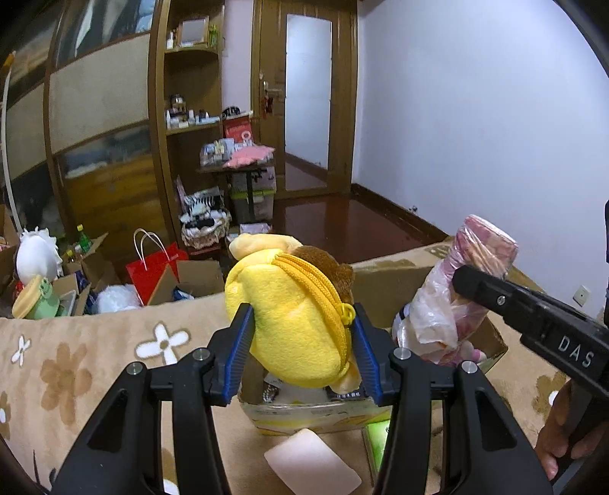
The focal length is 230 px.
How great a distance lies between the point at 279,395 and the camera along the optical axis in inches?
8.76

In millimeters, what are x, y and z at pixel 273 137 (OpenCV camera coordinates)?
(-215, -858, 1664)

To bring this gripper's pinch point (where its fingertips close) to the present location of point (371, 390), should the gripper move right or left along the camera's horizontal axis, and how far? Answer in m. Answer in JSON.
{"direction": "right", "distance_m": 0.024}

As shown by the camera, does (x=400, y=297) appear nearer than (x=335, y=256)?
Yes

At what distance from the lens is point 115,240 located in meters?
1.054

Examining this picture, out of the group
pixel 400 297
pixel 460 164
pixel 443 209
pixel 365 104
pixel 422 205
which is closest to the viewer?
pixel 400 297

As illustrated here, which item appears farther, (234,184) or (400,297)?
(234,184)

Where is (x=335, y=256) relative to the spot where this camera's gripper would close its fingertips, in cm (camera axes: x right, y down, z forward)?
(19.4, 1.1, 119.7)

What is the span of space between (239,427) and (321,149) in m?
2.053

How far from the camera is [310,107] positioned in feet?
5.550

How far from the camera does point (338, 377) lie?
0.105 meters

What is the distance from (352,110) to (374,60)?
1.745 feet

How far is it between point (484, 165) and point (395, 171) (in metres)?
0.777

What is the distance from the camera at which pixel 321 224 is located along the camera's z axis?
166.2cm

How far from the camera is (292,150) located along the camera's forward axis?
72.87 inches

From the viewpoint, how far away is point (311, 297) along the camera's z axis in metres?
0.103

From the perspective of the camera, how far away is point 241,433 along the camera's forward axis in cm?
18.8

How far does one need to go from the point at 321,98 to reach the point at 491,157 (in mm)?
1397

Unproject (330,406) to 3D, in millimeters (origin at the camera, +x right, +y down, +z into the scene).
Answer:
(19, 105, 130)

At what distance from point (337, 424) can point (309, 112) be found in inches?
79.35

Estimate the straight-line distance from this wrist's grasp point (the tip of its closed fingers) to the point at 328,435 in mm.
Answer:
172

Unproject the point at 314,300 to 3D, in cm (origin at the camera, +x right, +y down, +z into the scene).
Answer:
(0.6, 2.3, 10.3)

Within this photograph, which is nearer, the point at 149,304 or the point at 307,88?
the point at 149,304

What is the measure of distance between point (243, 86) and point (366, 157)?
1209mm

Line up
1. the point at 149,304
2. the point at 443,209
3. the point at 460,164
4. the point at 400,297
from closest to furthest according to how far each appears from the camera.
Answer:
1. the point at 400,297
2. the point at 149,304
3. the point at 460,164
4. the point at 443,209

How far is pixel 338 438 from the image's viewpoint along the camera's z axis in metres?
0.182

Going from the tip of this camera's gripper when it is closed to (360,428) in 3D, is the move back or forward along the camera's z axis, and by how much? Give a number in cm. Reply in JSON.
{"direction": "forward", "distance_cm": 5.5}
